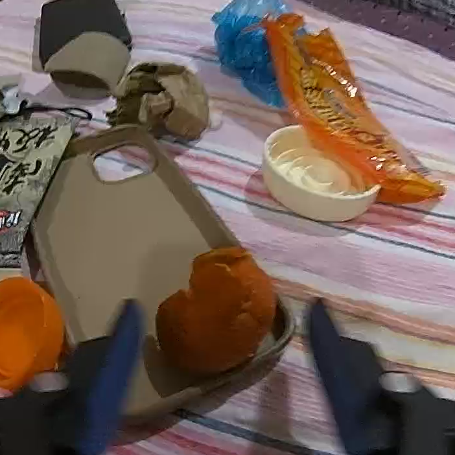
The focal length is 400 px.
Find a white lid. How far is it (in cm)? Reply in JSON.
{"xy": [314, 178], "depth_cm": 19.0}
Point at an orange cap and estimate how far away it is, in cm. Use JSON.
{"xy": [13, 334], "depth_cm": 12.0}
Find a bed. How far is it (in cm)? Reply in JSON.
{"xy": [446, 295], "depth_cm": 15.0}
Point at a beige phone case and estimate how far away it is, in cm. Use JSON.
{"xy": [130, 230], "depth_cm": 17.2}
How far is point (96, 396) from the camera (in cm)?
7.1
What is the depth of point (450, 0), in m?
0.66
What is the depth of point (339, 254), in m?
0.17
